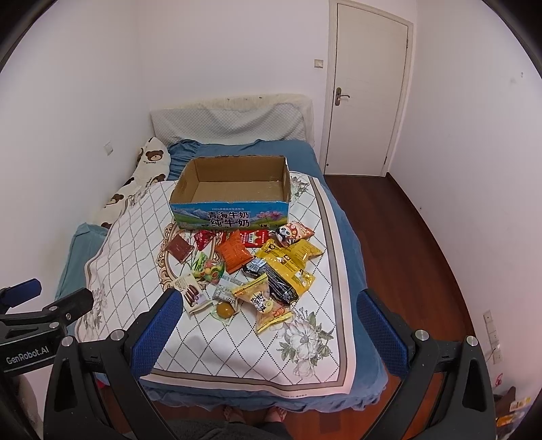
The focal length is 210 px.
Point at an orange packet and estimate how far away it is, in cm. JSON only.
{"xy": [234, 255], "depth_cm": 55.2}
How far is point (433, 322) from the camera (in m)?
1.073
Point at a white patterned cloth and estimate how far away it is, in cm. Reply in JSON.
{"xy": [136, 230], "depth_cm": 63.4}
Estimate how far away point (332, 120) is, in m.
1.815
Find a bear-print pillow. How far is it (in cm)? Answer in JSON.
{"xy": [146, 166], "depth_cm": 144.4}
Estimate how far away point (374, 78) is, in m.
1.426
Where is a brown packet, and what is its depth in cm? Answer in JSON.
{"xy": [180, 249], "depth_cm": 57.6}
